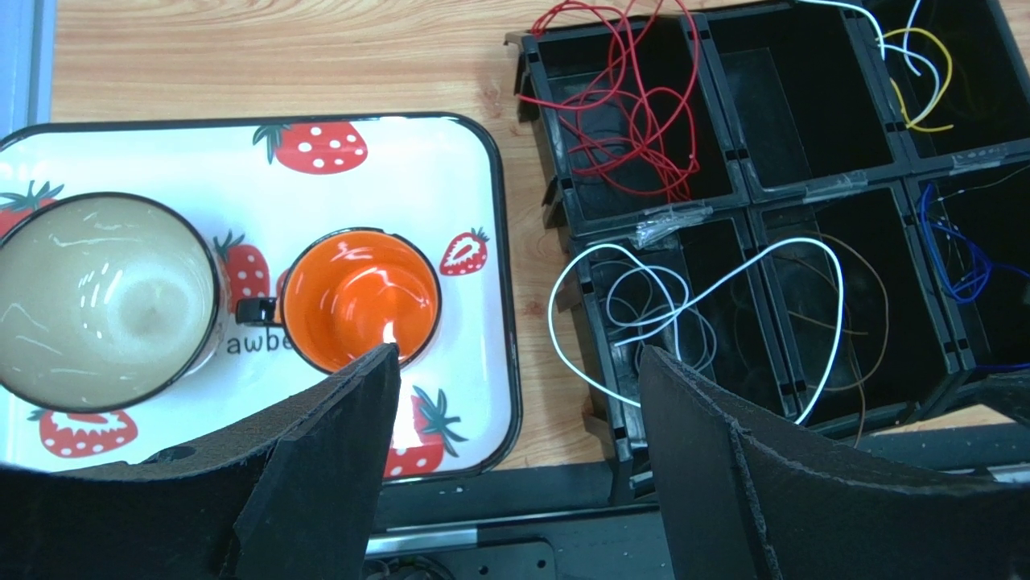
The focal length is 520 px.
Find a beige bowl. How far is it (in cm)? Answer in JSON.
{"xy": [107, 303], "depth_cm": 34.1}
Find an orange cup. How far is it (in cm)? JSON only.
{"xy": [359, 296], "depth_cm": 36.7}
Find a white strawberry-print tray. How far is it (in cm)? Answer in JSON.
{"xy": [410, 182], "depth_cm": 39.6}
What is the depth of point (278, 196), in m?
0.385
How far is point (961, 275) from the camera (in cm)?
40.5
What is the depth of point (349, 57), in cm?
40.9
